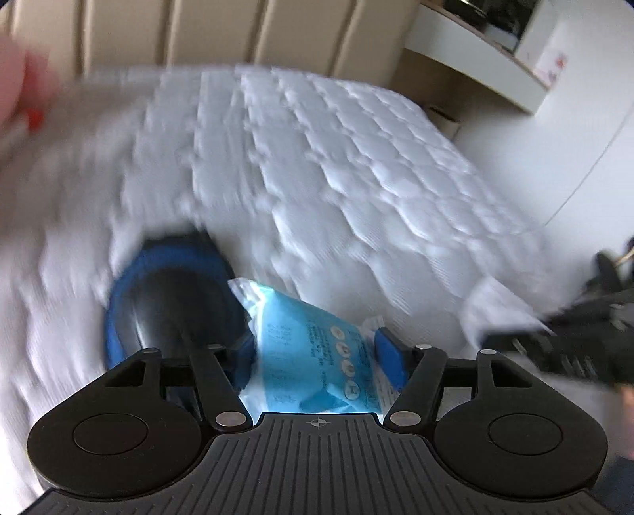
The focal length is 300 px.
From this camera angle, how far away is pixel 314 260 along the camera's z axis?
242mm

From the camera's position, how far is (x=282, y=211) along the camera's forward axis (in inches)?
10.43

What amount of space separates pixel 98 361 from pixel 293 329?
134 millimetres

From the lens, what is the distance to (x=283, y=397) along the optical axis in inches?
4.31

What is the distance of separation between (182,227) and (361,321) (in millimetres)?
160

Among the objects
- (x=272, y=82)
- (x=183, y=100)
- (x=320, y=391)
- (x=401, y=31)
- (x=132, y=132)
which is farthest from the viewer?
(x=401, y=31)

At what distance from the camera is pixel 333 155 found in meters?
0.35

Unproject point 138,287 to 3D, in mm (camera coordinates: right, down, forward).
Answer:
(-105, 15, 152)

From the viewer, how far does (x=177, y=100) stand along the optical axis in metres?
0.34

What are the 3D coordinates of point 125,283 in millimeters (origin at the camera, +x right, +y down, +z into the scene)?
(-119, 14, 157)

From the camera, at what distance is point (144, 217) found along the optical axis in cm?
21.8

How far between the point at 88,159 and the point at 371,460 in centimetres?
35.2

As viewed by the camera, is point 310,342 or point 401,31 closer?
point 310,342

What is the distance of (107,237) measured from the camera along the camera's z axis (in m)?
0.20

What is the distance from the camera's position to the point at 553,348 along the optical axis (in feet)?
0.40

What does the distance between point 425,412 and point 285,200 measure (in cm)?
23.9

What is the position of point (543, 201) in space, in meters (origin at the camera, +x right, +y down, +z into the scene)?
(1.042, -0.278, 1.058)

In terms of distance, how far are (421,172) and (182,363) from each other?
1.275ft

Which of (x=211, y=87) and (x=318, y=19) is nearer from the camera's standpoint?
(x=211, y=87)

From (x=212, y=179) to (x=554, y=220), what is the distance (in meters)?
1.39

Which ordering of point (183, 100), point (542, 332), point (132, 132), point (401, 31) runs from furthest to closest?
point (401, 31)
point (183, 100)
point (132, 132)
point (542, 332)

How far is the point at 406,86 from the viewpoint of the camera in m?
1.30

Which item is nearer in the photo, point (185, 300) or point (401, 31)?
point (185, 300)
